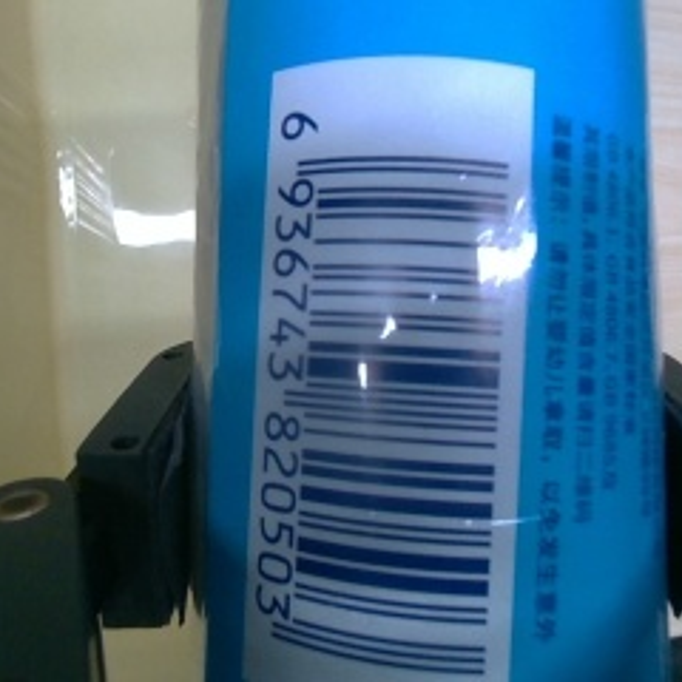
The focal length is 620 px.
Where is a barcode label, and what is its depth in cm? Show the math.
Position in the image: (399, 231)
Endpoints: (256, 362), (520, 378)
Size in the image = √((520 − 256)² + (378 − 362)²) = 264 px
True size ≈ 2.7 cm
Depth = focal length × true size / size in the image = 620 × 2.7 / 264 = 6.3 cm
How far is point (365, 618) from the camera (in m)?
0.06
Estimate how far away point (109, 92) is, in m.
0.28
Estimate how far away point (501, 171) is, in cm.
6.0
